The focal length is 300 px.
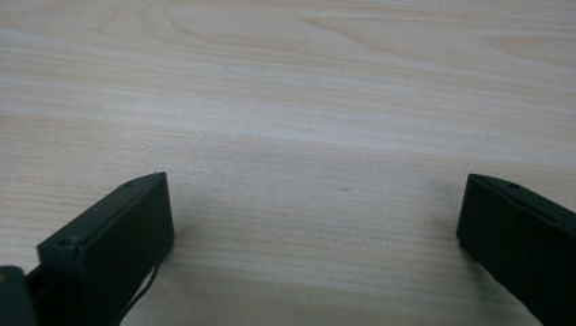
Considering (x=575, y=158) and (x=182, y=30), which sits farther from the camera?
(x=182, y=30)

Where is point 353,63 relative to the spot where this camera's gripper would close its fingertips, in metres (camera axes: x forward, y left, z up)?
(0.018, -0.021, 0.051)

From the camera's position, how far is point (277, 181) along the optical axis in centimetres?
10.4

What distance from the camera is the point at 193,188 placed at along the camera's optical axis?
0.337ft

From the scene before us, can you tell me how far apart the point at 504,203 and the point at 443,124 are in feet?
0.18

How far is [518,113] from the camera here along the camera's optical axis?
0.12 m

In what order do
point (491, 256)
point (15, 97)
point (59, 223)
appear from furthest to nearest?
point (15, 97) > point (59, 223) > point (491, 256)

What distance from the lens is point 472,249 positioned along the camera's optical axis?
0.272ft

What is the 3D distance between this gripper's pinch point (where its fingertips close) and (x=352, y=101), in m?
0.04

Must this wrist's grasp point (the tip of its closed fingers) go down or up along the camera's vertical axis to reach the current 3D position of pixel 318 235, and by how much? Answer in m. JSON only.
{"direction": "down", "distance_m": 0.017}

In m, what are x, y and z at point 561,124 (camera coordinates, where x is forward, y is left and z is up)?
(0.116, -0.108, 0.015)

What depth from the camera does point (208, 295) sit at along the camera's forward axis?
8.7 centimetres

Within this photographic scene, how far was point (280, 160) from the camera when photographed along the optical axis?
10.8 cm

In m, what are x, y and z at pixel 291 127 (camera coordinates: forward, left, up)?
(0.115, -0.002, 0.014)

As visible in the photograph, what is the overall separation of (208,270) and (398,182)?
0.229 feet

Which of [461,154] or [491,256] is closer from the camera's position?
[491,256]

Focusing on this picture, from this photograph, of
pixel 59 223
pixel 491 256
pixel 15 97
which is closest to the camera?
pixel 491 256

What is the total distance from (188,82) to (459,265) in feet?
0.40

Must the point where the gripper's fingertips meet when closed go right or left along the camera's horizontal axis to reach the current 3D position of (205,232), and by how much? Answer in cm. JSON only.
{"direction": "left", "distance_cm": 3.5}

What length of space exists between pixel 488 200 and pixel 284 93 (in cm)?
8.1

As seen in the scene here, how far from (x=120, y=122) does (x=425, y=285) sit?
123 millimetres

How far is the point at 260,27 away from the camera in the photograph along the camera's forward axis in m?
0.14

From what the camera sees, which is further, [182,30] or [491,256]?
[182,30]

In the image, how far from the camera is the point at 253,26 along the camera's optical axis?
142 millimetres

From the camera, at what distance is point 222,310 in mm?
85

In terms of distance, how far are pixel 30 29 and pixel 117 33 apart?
42 millimetres

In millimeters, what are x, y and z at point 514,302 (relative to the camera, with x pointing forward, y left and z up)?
(80, -62, -38)
